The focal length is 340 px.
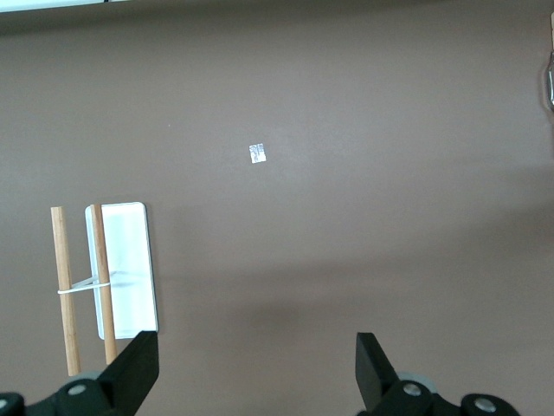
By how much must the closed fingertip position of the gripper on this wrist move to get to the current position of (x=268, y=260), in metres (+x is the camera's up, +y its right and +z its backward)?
(-0.023, -0.009, -0.426)

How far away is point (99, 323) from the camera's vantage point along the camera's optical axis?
0.605 meters

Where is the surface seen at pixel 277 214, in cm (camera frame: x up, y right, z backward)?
(-0.5, -0.4, -58.6)

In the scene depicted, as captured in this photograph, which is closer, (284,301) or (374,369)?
(374,369)

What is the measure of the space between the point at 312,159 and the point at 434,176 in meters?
0.211

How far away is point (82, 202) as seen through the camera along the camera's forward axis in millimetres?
599

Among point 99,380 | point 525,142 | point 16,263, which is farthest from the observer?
point 16,263

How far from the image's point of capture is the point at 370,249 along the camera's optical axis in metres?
0.582

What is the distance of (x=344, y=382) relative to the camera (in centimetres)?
59.3

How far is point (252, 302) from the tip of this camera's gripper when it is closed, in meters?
0.442

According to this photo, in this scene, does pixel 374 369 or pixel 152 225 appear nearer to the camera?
pixel 374 369

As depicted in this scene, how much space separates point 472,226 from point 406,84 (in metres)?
0.269

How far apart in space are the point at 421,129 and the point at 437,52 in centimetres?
13.2

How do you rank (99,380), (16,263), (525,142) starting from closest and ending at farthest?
(99,380), (525,142), (16,263)

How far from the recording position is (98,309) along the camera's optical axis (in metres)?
0.604

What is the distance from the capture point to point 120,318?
23.57 inches

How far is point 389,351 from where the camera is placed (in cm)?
58.8

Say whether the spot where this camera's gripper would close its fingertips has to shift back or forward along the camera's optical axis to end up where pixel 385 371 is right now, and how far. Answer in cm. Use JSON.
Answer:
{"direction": "back", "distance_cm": 4.8}

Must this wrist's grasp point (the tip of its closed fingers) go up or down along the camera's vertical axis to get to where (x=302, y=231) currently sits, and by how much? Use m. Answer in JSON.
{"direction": "up", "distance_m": 0.027}

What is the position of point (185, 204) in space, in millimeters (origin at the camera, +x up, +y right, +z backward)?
(13, -166, -592)

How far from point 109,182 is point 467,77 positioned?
0.648 m

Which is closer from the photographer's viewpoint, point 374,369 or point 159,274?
point 374,369

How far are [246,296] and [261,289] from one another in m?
0.031

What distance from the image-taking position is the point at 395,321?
58.5 centimetres

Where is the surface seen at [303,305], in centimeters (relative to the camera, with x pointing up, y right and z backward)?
(-16.5, 4.2, -59.1)

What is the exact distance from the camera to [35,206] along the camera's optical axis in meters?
0.602

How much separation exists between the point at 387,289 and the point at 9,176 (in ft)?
2.313
